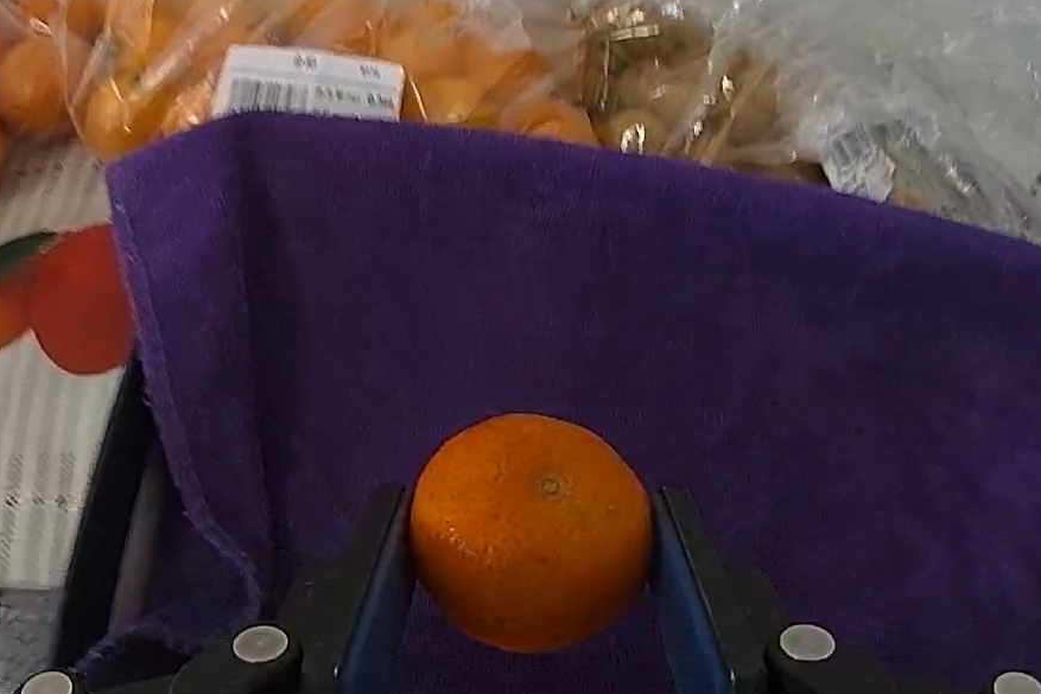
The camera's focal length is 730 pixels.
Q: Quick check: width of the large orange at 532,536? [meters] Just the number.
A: 0.036
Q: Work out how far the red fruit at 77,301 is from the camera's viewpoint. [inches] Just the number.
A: 7.0
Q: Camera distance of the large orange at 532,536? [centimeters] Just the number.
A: 9.8
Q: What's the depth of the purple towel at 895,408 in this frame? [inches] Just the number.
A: 7.7
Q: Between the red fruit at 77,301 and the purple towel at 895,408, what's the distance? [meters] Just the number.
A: 0.238
